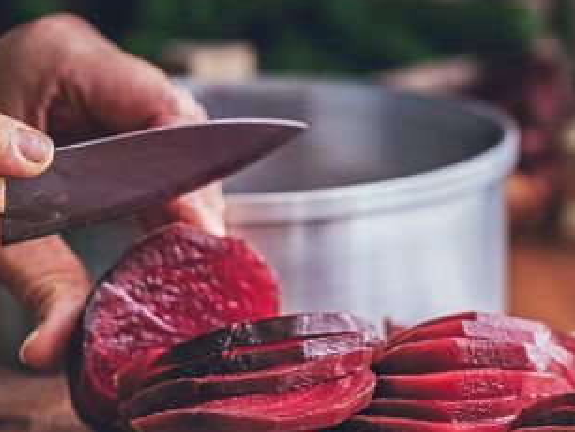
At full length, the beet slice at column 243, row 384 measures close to 7.7 cm.
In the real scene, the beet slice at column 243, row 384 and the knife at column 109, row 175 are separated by 10.9 cm, point to point.
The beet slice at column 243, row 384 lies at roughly 78.5 cm from the camera.
